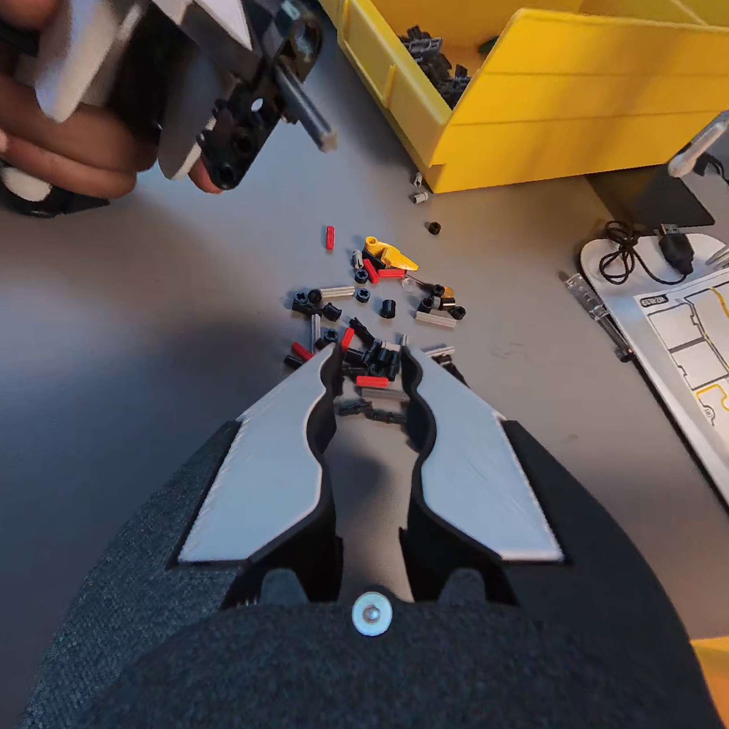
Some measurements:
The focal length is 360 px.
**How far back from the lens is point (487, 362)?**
Roughly 200 millimeters

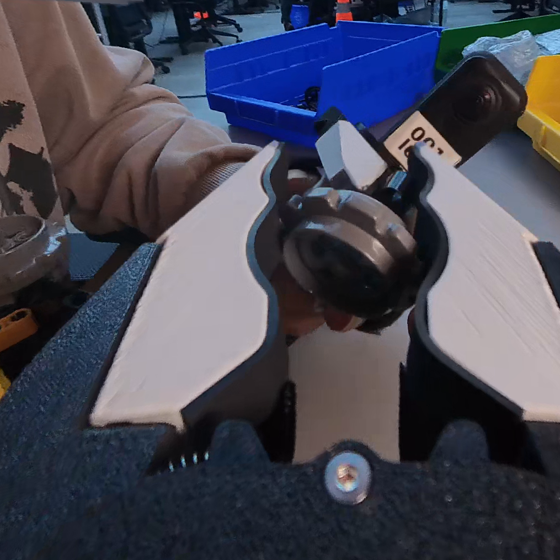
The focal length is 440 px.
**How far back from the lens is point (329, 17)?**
Roughly 2730 millimeters

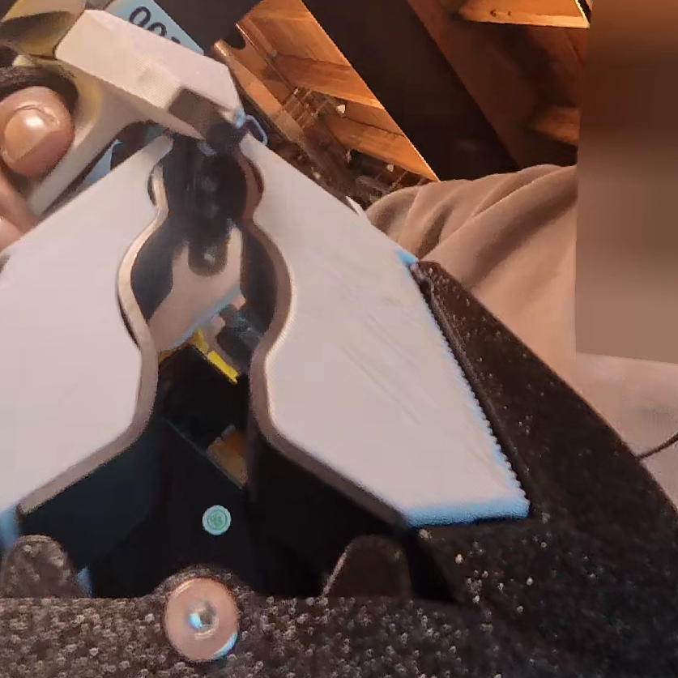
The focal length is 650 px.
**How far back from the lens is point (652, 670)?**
Roughly 65 millimeters

